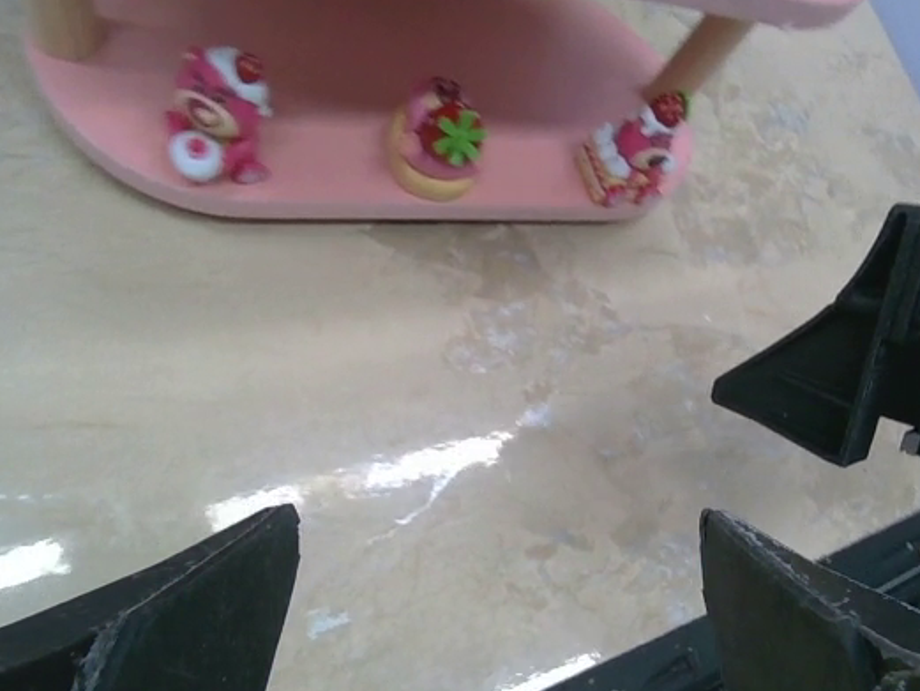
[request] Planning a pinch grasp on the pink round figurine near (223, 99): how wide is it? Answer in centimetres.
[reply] 4.7
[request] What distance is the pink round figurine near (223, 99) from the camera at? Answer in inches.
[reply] 11.6
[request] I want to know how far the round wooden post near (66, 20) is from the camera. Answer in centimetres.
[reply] 30.0
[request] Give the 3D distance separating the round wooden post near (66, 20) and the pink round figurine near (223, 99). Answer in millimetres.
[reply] 81
